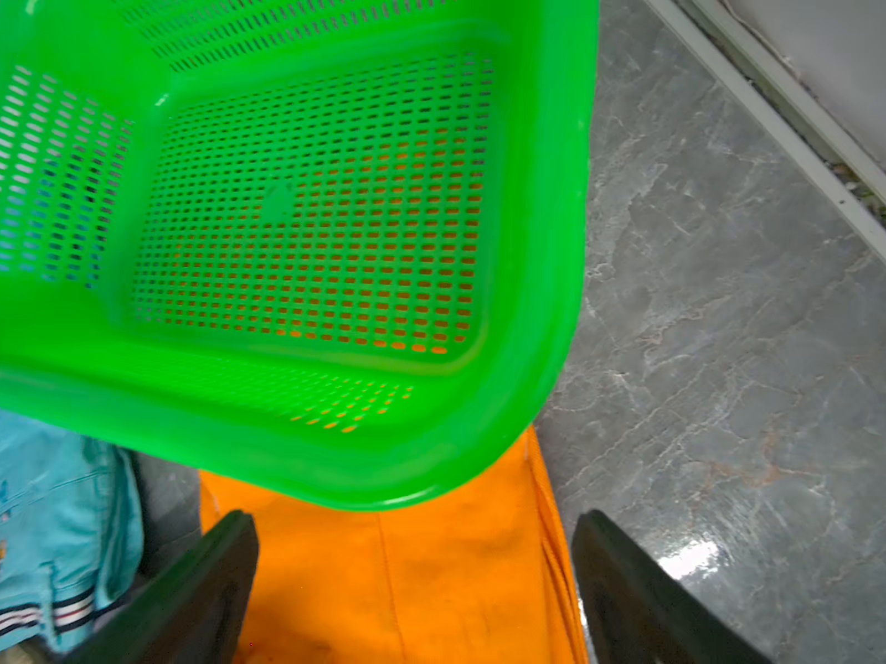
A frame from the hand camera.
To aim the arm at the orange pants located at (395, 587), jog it 0.8cm left and 13.1cm down.
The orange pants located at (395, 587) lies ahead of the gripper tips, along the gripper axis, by 6.5cm.
